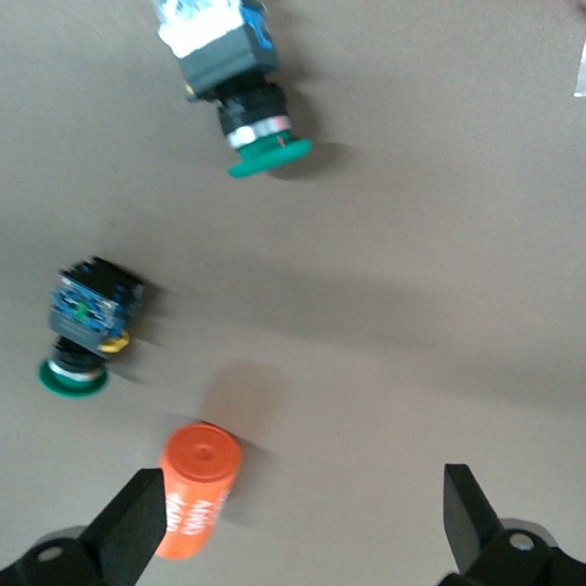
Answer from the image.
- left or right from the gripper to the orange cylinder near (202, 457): left
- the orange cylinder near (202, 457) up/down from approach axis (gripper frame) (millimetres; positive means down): 45
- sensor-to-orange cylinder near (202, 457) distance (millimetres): 286
